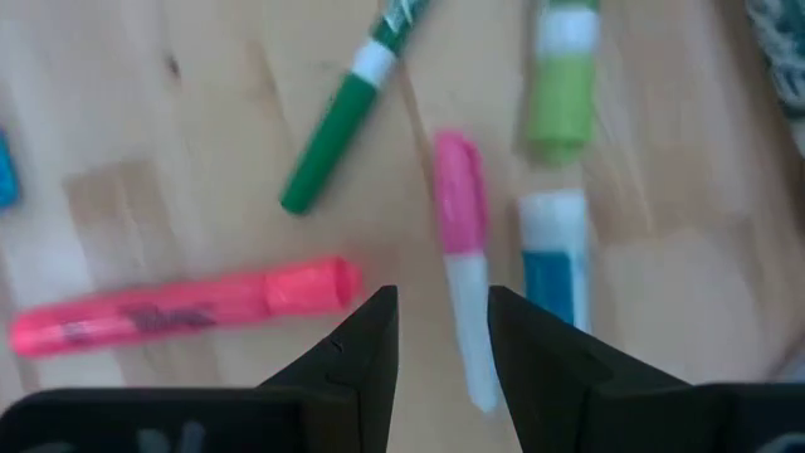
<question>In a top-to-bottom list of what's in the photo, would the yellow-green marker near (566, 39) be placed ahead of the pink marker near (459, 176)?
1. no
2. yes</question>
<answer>2.</answer>
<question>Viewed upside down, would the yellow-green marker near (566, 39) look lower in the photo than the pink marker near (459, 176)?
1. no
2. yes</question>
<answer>2.</answer>
